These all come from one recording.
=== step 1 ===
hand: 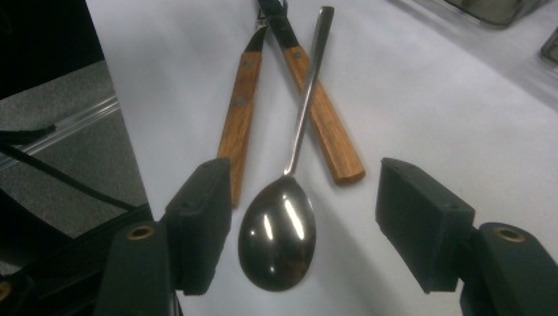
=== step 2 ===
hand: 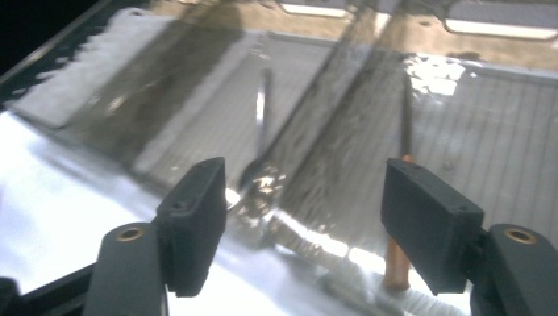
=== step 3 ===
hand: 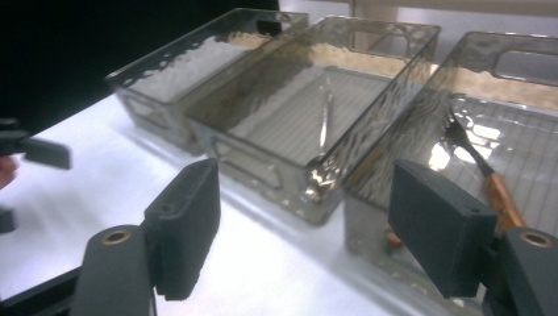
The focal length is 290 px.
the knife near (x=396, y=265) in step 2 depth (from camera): 0.177 m
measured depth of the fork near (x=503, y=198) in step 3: 0.229 m
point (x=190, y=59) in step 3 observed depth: 0.460 m
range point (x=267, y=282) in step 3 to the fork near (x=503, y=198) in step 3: 0.201 m
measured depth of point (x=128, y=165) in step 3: 0.355 m
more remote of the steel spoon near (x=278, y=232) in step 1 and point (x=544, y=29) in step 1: Point (x=544, y=29) in step 1
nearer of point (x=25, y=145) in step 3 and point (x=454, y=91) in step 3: Point (x=25, y=145) in step 3
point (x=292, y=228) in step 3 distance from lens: 0.255 m
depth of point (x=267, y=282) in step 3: 0.224 m
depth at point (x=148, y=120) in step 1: 0.192 m
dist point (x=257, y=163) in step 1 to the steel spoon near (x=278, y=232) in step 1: 0.055 m
